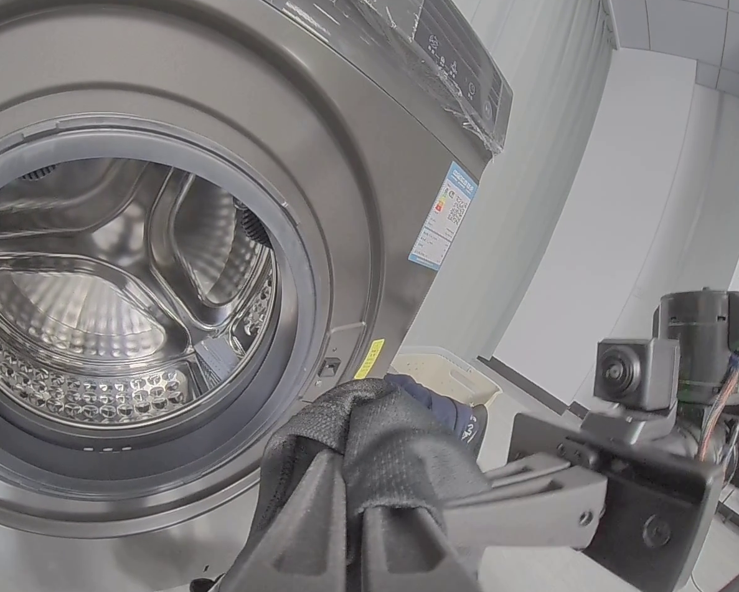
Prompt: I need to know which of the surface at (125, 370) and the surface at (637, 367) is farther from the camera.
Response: surface at (125, 370)

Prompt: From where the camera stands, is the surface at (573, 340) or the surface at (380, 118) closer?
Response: surface at (380, 118)

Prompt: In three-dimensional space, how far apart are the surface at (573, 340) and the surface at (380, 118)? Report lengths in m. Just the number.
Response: 2.388

